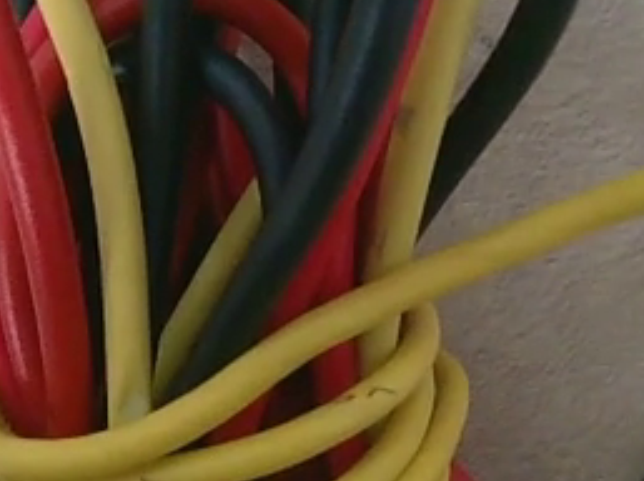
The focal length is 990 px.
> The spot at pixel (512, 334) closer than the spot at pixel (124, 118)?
No.
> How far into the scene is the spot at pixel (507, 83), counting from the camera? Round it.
3in.
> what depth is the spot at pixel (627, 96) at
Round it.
3in.
